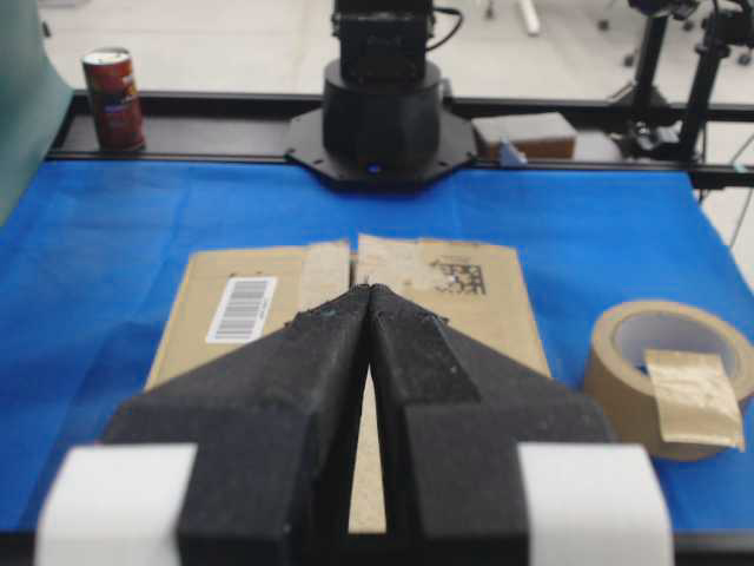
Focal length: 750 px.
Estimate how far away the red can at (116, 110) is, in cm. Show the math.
True size ≈ 10.5 cm
Endpoints: (104, 48), (124, 151)
Apparent size = √((124 − 104)² + (151 − 48)²) = 105 px
Distance = focal length × true size / apparent size = 750 × 10.5 / 105 = 75.0 cm
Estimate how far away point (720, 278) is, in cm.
62.4
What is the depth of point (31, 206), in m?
0.68
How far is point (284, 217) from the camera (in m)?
0.68
